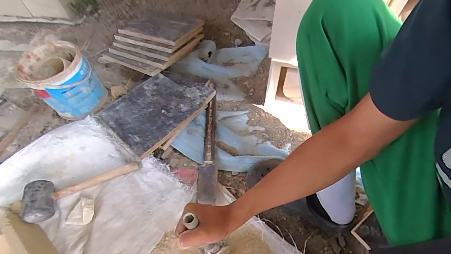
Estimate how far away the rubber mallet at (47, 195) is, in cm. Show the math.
Opposite edges: (23, 190), (140, 167)
Real size ≈ 32.7 cm
Size in pixels = √((140 - 23)² + (190 - 167)²) = 119 px
Focal length ≈ 230 px
Depth = focal length × real size / size in pixels = 230 × 32.7 / 119 = 63.2 cm
